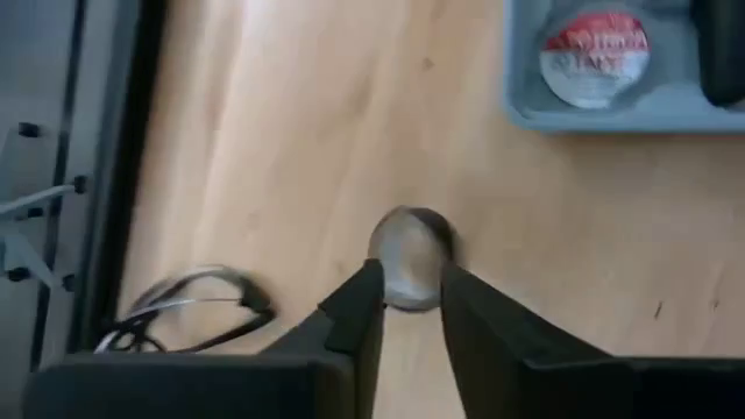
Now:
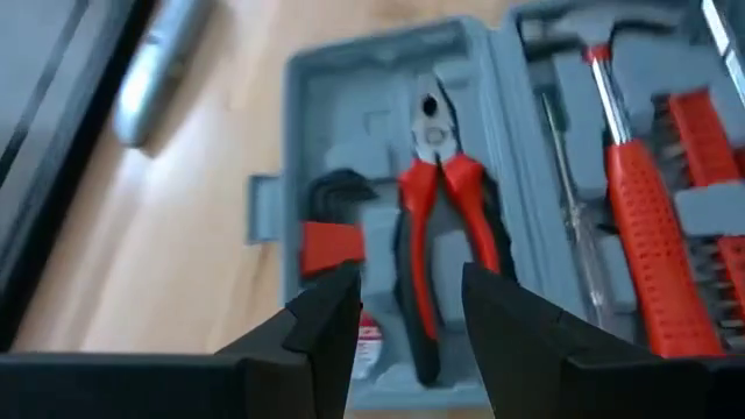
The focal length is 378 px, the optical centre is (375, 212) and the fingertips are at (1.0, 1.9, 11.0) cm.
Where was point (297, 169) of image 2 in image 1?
out of view
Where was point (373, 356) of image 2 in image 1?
[630, 75]
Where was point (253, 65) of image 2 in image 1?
out of view
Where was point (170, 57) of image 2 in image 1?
out of view
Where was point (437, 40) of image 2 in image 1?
out of view
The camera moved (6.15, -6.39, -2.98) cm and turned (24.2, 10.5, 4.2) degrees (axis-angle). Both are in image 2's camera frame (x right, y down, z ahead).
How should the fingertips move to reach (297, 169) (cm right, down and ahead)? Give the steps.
Match in image 1: out of view, so can't triangulate
Depth: about 22.1 cm
Right of the camera = (x - centre x) * depth / focal length = (297 - 375) * 22.1 / 378 = -4.6 cm
Down from the camera = (y - centre y) * depth / focal length = (169 - 212) * 22.1 / 378 = -2.5 cm
From the fingertips = (right, down, depth) - fingertips = (-4.6, -2.5, 22.1) - (1.0, 1.9, 11.0) = (-5.6, -4.4, 11.1) cm
Between the fingers? no
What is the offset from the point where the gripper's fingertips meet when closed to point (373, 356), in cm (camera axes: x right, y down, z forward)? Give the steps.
Match in image 1: (630, 75)
Lens distortion: small
Without the rotation = (630, 75) rotated by (-24.2, -10.5, -4.2) degrees = (524, 232)
Parallax in x = 524 - 373 = 151 px
Pixels from centre = 524 - 375 = 149 px
Depth = (focal length * move right - pixels from centre * move ahead) / parallax = (378 * 6.15 - 149 * (-2.98)) / 151 = (2324.7 - (-444.02)) / 151 = 2768.72 / 151 = 18.3 cm
Right of the camera = (x - centre x) * depth / focal length = (373 - 375) * 18.3 / 378 = -0.1 cm
Down from the camera = (y - centre y) * depth / focal length = (356 - 212) * 18.3 / 378 = 7.0 cm
From the fingertips = (right, down, depth) - fingertips = (-0.1, 7.0, 18.3) - (1.0, 1.9, 11.0) = (-1.1, 5.1, 7.3) cm
Between the fingers? no
